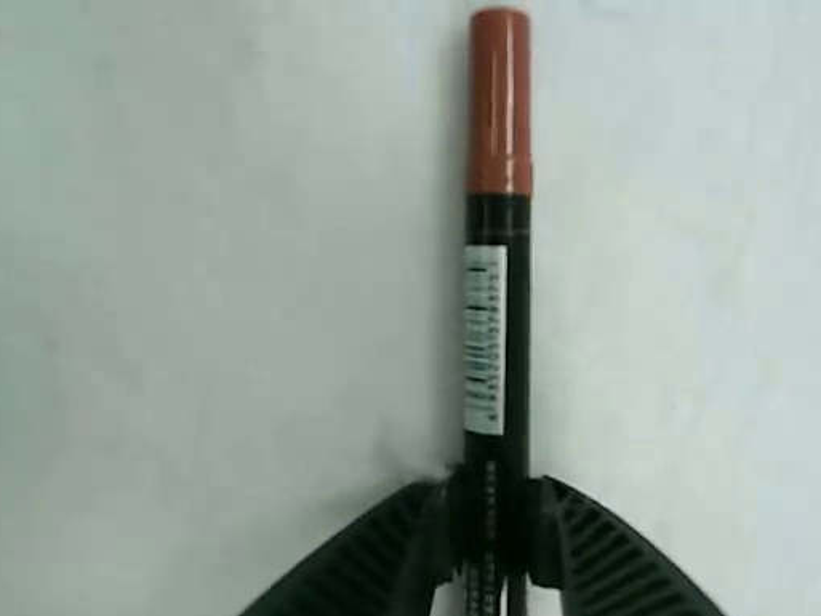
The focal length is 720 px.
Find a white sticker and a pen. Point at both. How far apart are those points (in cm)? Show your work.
White sticker: pixel (487, 336), depth ≈ 12.7 cm
Pen: pixel (501, 208), depth ≈ 12.5 cm
Gap in the image plane ≈ 2.2 cm
Depth gap = 12.7 − 12.5 = 0.2 cm
Distance = √(gap in the image plane² + depth gap²) = √(2.2² + 0.2²) = 2.2 cm
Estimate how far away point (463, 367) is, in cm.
13.3
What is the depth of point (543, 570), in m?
0.116
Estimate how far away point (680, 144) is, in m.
0.131
